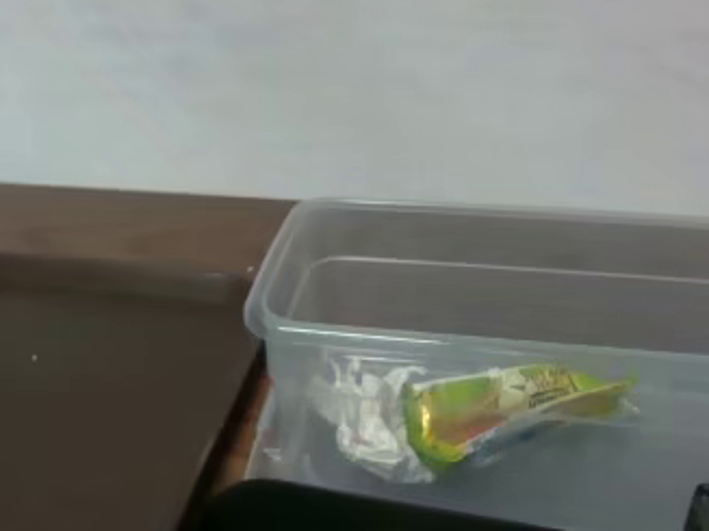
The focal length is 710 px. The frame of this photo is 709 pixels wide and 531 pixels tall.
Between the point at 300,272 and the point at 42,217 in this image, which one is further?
the point at 42,217

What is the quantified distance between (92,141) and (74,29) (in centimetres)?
9.6

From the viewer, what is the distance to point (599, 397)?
0.32 metres

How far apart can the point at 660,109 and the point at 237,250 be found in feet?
1.11

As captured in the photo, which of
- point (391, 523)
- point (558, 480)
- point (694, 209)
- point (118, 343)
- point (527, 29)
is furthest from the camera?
point (694, 209)

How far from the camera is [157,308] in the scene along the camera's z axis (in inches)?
18.01

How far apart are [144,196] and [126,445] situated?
333 millimetres

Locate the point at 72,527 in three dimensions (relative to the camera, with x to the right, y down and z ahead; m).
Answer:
(-0.122, 0.114, 0.294)

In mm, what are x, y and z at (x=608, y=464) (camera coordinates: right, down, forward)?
(119, 94, 333)

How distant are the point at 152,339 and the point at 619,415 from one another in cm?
26.6

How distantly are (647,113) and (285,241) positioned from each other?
1.168ft

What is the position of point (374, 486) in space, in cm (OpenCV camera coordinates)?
(0.8, 9.4, 29.6)

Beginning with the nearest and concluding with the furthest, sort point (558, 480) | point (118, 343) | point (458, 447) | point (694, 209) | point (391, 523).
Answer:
point (391, 523) → point (458, 447) → point (558, 480) → point (118, 343) → point (694, 209)

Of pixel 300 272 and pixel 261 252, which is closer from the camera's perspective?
pixel 300 272

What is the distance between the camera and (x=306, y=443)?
0.32m

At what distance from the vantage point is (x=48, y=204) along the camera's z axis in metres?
0.61

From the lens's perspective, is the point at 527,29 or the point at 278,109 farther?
the point at 278,109

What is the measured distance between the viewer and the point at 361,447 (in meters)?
0.30

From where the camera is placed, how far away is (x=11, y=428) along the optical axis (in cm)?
34.9

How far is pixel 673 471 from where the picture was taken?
331 millimetres

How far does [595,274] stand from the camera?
36.6 centimetres

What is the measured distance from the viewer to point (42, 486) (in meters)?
0.32

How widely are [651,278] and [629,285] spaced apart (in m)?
0.01
